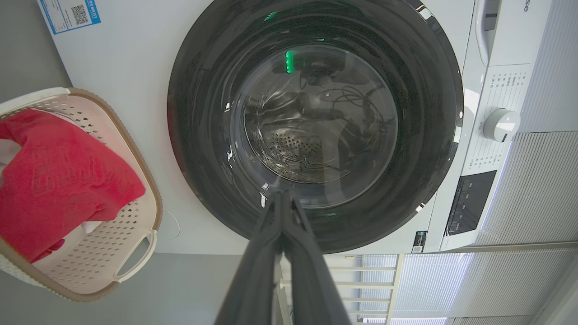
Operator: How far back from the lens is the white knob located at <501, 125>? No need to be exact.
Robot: 13 inches.
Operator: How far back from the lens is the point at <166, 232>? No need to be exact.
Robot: 20 inches.
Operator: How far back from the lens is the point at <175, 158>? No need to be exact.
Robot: 17 inches.
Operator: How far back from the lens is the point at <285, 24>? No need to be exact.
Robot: 12 inches.
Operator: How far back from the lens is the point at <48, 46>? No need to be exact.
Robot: 14 inches.
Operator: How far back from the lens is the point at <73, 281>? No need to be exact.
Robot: 12 inches.
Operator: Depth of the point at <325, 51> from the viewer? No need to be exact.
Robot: 13 inches.
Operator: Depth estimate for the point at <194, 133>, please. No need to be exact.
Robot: 14 inches.
